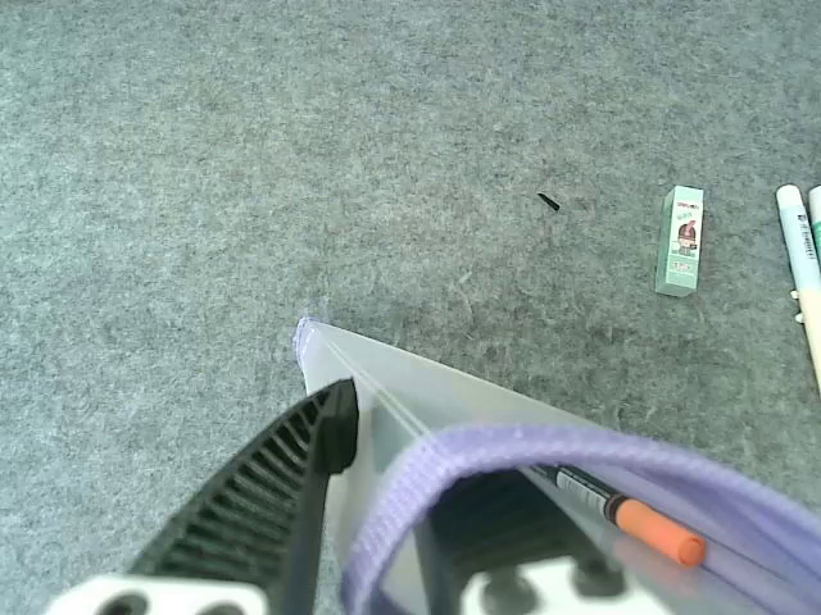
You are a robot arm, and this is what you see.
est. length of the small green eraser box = 5.2 cm.
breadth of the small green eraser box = 2.0 cm.
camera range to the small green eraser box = 28.0 cm.
